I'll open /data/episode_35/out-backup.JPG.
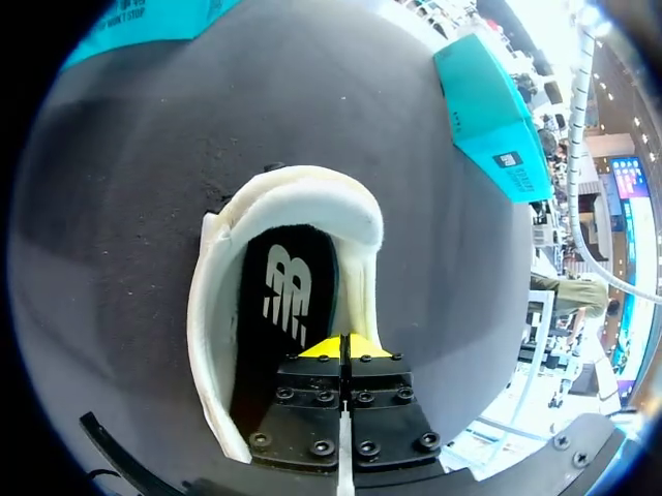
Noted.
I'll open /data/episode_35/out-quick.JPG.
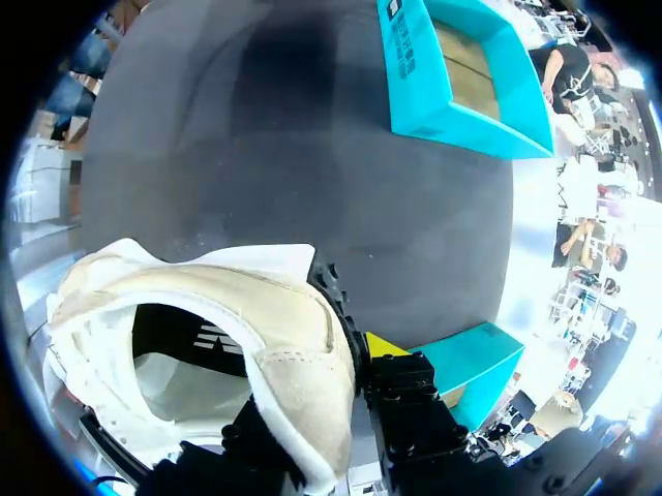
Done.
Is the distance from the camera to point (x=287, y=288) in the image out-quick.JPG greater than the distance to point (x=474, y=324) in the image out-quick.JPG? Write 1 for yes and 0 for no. 0
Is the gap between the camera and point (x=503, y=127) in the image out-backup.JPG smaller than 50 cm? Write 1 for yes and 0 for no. 1
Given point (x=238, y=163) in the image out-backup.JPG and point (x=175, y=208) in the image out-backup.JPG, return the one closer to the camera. It's point (x=175, y=208) in the image out-backup.JPG.
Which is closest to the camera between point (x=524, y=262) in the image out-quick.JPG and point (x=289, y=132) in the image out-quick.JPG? The closer one is point (x=289, y=132) in the image out-quick.JPG.
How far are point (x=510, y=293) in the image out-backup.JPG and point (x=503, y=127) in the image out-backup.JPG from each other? Roughly 43.2 cm.
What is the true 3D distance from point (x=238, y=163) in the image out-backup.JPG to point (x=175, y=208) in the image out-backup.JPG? Roughly 6.0 cm in a straight line.
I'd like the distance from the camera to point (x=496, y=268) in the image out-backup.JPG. Estimated at 38.9 cm.
